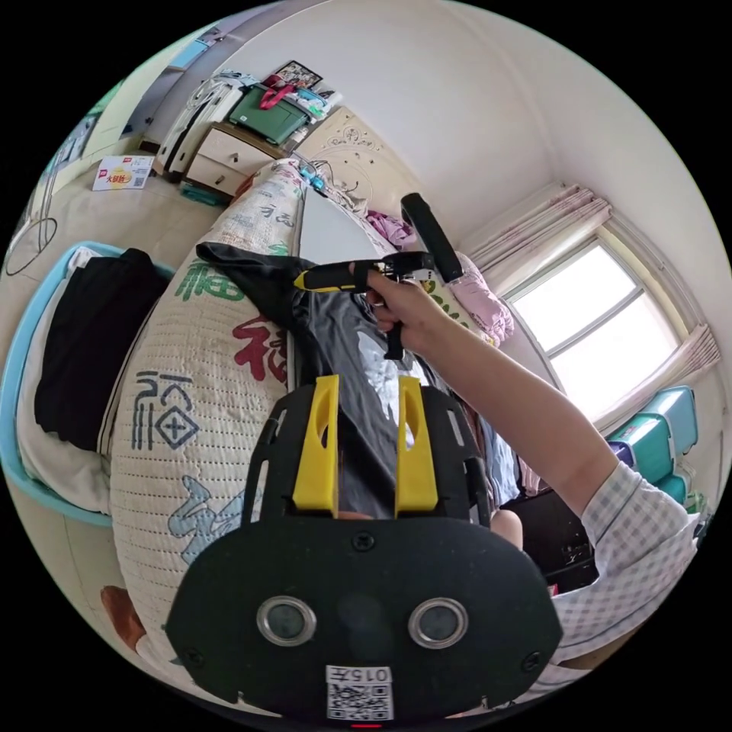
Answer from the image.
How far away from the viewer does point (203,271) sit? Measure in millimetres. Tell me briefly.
Maybe 251mm.
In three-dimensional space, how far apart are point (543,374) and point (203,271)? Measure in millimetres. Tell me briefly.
Around 2372mm, point to point.
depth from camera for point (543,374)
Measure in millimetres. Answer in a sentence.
The depth is 1638mm.
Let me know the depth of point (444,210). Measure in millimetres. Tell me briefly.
Approximately 2028mm.
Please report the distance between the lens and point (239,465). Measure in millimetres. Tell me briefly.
Estimated at 169mm.
